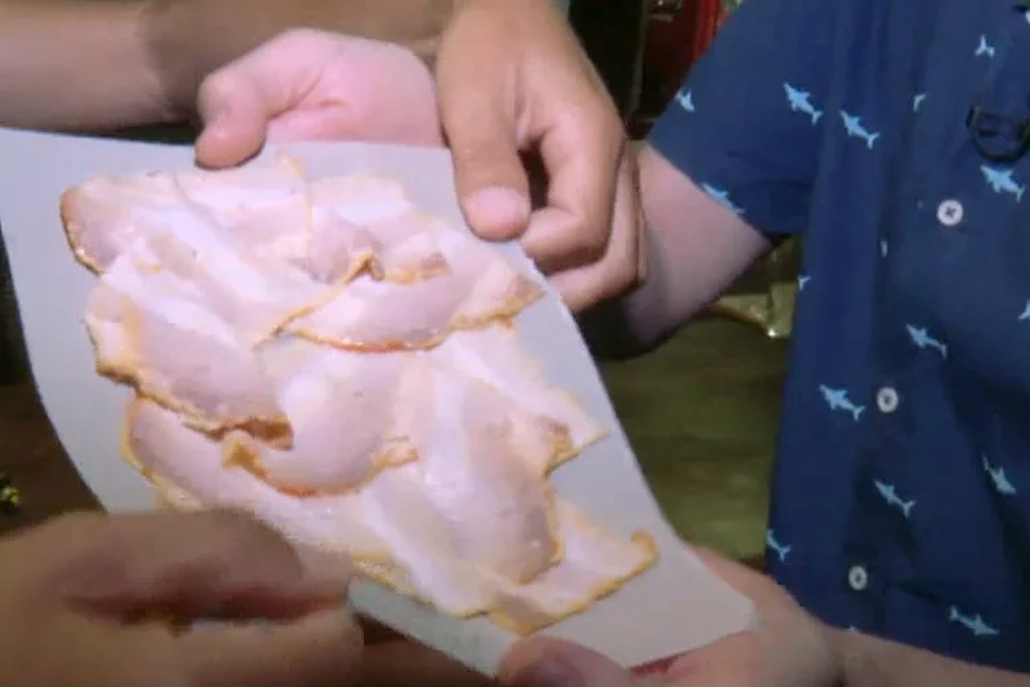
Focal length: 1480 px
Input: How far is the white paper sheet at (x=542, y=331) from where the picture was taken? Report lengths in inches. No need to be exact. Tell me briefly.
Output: That's 20 in.
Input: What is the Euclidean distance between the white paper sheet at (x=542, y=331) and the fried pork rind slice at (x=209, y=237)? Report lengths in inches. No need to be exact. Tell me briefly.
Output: Straight line: 5 in.
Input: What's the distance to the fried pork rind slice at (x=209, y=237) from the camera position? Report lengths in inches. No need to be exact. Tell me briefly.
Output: Looks like 19 in.
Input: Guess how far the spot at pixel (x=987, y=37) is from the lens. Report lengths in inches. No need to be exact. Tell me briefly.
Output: Around 23 in.
